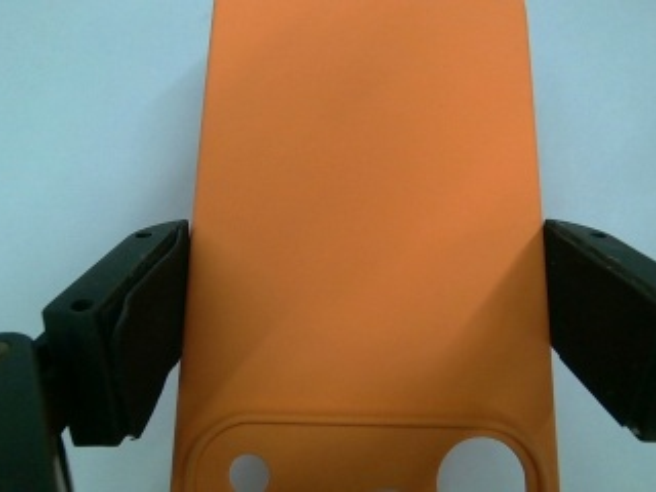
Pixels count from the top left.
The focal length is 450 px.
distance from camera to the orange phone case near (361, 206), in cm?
It's 8.9 cm away.
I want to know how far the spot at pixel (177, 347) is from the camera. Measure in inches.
Close to 3.4 in.
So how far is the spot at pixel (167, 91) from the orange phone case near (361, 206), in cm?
Somewhere around 9.8 cm.
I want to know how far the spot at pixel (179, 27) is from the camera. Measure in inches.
Maybe 6.2 in.
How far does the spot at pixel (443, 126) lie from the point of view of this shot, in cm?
Roughly 9.2 cm.
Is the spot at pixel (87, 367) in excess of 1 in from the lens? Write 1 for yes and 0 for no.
1
